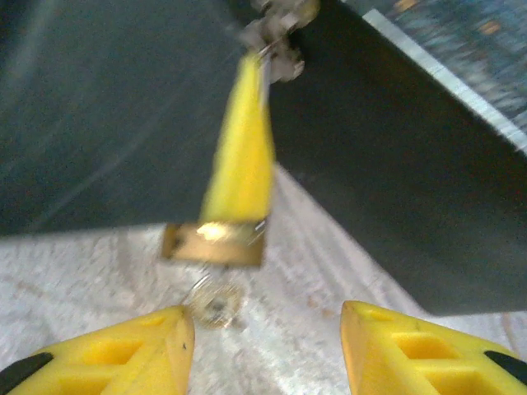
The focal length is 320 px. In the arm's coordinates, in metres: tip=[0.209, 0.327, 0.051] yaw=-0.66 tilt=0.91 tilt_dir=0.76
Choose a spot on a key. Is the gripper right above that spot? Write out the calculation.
Key: pixel (216, 304)
Going straight down, the gripper lands at: (252, 328)
Gap right in the picture ≈ -0.015 m
Gap up in the picture ≈ 0.003 m
Picture right, in the arm's axes = (cos(yaw), sin(yaw)) = (cos(-0.66), sin(-0.66)) = (0.790, -0.613)
Picture up, in the arm's axes = (-sin(yaw), cos(yaw)) = (0.613, 0.790)
Move = gap right * picture right + gap up * picture up = -0.015 * (0.790, -0.613) + 0.003 * (0.613, 0.790) = (-0.010, 0.012) m
Target = tip + move = (0.209, 0.327) + (-0.010, 0.012) = (0.199, 0.339) m
Distance to move = sqrt((-0.010)^2 + 0.012^2) = 0.016 m
Lined up (within 0.02 m)? 0.016 < 0.02, so yes
